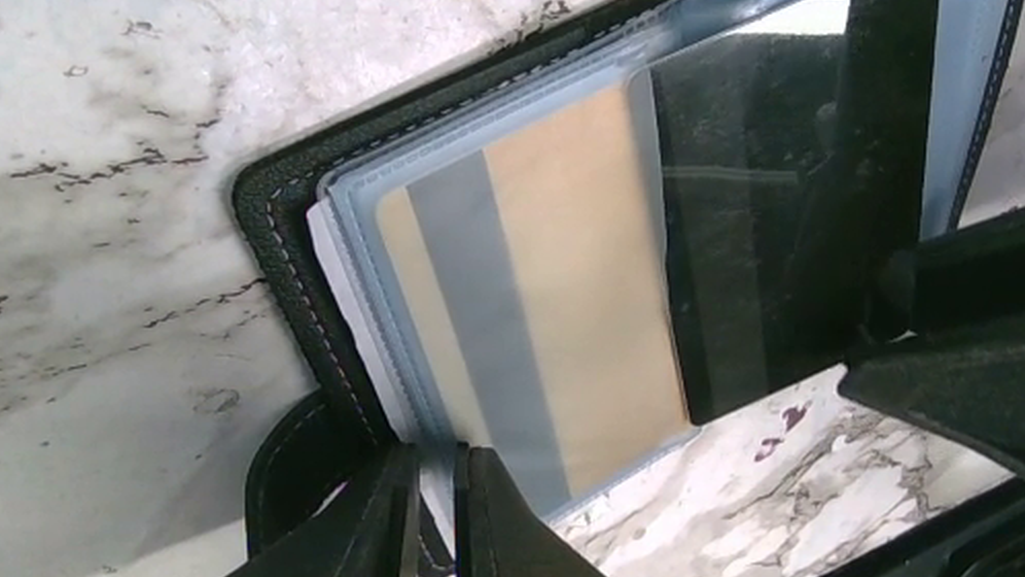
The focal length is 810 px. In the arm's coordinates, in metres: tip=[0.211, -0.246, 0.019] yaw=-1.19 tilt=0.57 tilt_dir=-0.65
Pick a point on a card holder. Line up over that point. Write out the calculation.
Card holder: at (274, 192)
Where the gripper would land: (431, 459)
Offset right in the image ≈ -0.022 m
Offset up in the image ≈ 0.056 m
Image right, in the arm's axes = (cos(yaw), sin(yaw)) = (cos(-1.19), sin(-1.19)) = (0.372, -0.928)
Image up, in the arm's axes = (-sin(yaw), cos(yaw)) = (0.928, 0.372)
Move = offset right · image right + offset up · image up = -0.022 · (0.372, -0.928) + 0.056 · (0.928, 0.372) = (0.044, 0.041) m
New position = tip + move = (0.211, -0.246) + (0.044, 0.041) = (0.255, -0.205) m
Distance to move = √(0.044² + 0.041²) = 0.060 m
Lined up before the move (within 0.02 m)? 0.060 ≥ 0.02, so no
